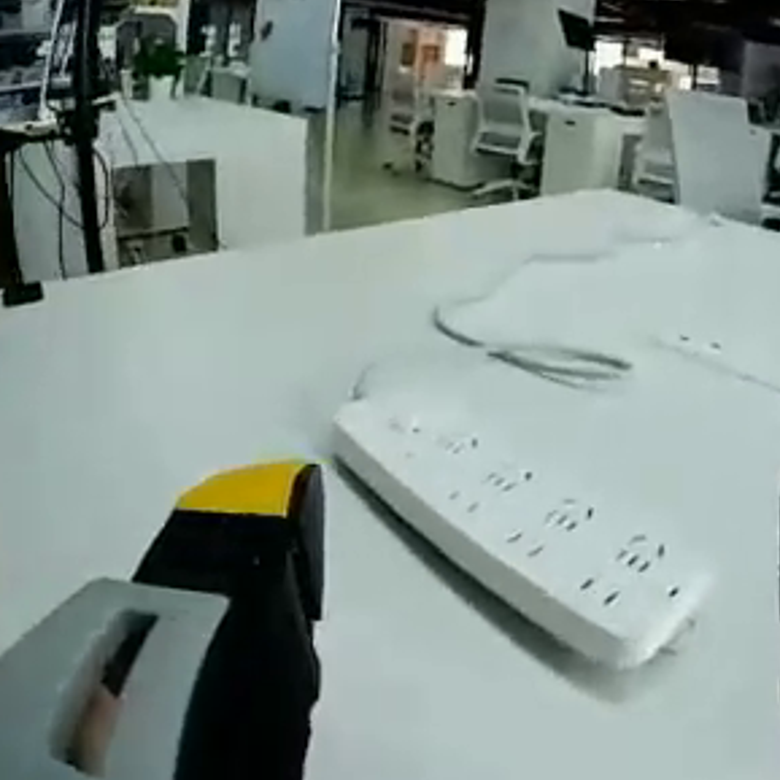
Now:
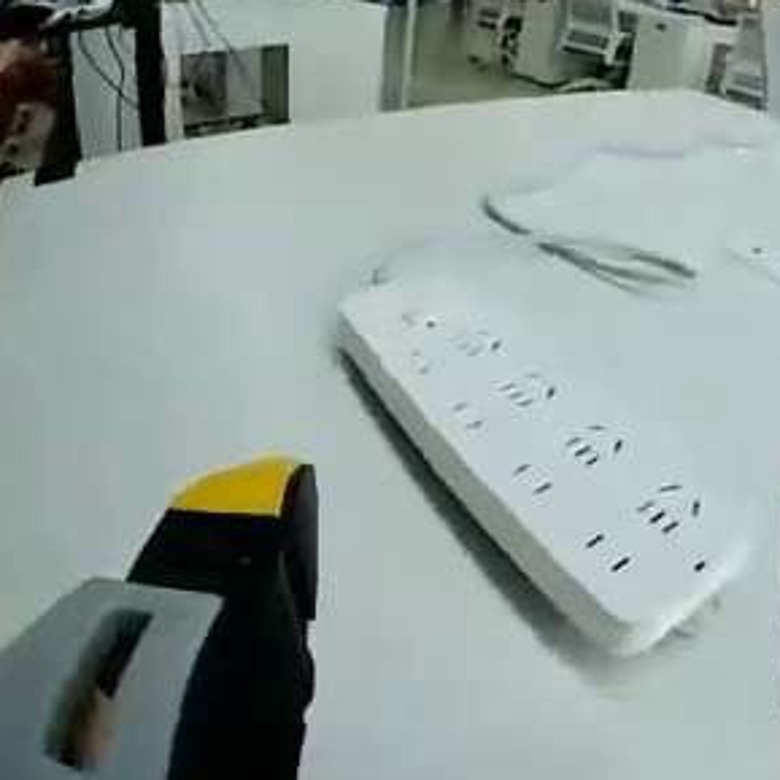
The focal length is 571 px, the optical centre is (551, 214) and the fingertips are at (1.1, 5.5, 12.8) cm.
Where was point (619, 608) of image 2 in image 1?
[616, 629]
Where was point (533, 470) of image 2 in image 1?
[524, 538]
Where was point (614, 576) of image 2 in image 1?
[607, 607]
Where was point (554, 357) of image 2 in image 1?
[523, 449]
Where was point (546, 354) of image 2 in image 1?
[516, 447]
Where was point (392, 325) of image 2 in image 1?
[383, 432]
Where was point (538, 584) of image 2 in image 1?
[539, 623]
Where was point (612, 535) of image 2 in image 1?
[600, 578]
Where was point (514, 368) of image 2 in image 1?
[492, 460]
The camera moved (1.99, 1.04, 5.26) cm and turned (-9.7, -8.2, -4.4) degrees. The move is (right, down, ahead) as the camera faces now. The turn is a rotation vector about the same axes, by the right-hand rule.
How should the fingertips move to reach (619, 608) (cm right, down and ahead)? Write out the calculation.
Match in image 1: (616, 629)
Lens distortion: too large to triangulate
Depth ≈ 14.3 cm
Right of the camera ≈ 2.1 cm
Down from the camera ≈ 12.0 cm
Offset = (right, down, depth) − fingertips = (2.1, 12.0, 14.3) − (1.1, 5.5, 12.8) = (1.0, 6.5, 1.5) cm
Between the fingers? no
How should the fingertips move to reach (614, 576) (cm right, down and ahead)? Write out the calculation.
Match in image 1: (607, 607)
Lens distortion: too large to triangulate
Depth ≈ 15.4 cm
Right of the camera ≈ 2.0 cm
Down from the camera ≈ 11.5 cm
Offset = (right, down, depth) − fingertips = (2.0, 11.5, 15.4) − (1.1, 5.5, 12.8) = (0.9, 6.0, 2.6) cm
Between the fingers? no
